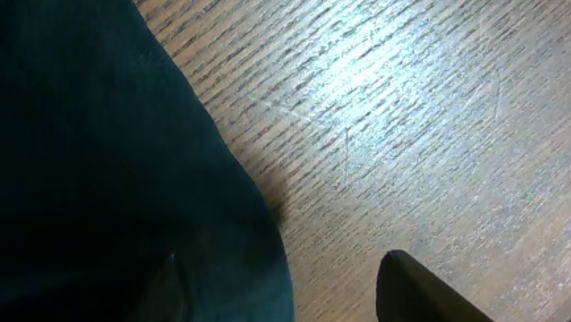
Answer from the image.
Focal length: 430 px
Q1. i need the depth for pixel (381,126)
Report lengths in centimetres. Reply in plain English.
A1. The estimated depth of pixel (381,126) from the camera is 10.8 cm.

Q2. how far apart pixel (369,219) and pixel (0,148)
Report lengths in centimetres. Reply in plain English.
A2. The distance separating pixel (369,219) and pixel (0,148) is roughly 8.9 cm.

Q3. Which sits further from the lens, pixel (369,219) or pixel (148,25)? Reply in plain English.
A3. Between pixel (148,25) and pixel (369,219), the more distant from the lens is pixel (369,219).

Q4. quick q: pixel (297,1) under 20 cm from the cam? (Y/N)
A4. Y

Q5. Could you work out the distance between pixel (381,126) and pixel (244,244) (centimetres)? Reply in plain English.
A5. The 3D distance between pixel (381,126) and pixel (244,244) comes to 4.5 cm.

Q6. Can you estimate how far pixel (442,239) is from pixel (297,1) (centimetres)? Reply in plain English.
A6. Pixel (297,1) and pixel (442,239) are 9.4 cm apart.

